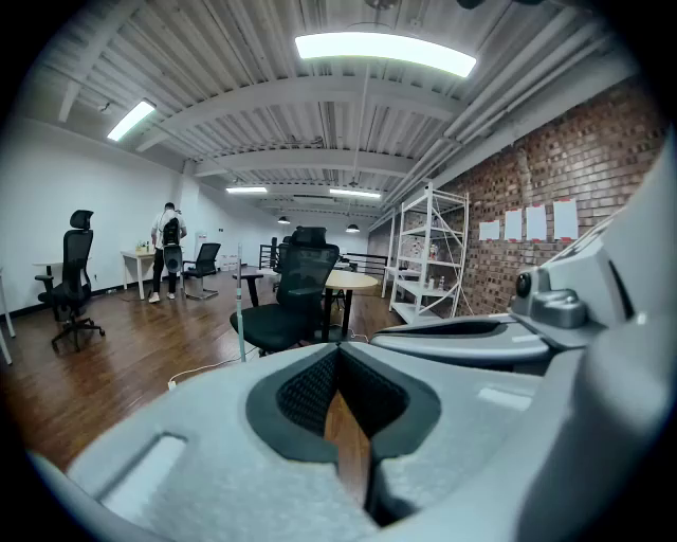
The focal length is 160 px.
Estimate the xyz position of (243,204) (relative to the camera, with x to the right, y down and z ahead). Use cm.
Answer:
(-353.0, -239.0, 526.7)

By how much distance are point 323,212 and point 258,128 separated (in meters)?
3.63

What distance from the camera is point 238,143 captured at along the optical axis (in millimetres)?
2375

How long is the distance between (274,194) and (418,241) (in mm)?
4634

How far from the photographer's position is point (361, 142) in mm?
2378

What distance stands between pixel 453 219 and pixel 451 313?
139.3cm

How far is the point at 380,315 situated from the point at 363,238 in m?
3.53

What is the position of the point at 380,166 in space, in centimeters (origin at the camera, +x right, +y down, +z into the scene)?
(79.4, -191.2, 265.5)

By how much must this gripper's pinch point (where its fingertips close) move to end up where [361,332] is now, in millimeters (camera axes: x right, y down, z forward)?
(296, 792, 1883)

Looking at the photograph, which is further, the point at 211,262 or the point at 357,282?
the point at 211,262

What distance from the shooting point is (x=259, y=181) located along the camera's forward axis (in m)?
4.45

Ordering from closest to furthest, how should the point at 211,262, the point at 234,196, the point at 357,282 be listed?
the point at 357,282, the point at 211,262, the point at 234,196

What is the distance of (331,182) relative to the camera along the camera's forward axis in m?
4.40

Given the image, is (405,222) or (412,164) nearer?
(412,164)

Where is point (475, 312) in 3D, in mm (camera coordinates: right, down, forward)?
(1639, 531, 1524)

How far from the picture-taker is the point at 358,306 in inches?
119.02

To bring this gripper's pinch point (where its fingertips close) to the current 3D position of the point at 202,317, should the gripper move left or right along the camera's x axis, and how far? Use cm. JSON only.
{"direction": "left", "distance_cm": 183.2}

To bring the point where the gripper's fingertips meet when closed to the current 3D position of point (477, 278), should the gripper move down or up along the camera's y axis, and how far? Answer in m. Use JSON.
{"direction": "down", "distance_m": 0.073}

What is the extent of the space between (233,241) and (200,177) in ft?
8.07

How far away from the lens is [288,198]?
523.7 cm

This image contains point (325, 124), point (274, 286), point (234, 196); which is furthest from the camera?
point (234, 196)

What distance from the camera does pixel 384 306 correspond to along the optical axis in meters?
3.16

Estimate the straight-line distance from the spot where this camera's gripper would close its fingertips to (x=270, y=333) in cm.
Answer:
89.4

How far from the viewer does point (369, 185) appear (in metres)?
4.25

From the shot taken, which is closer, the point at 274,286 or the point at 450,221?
the point at 450,221

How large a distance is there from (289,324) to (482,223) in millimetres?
2280

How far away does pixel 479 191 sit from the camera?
1.48m
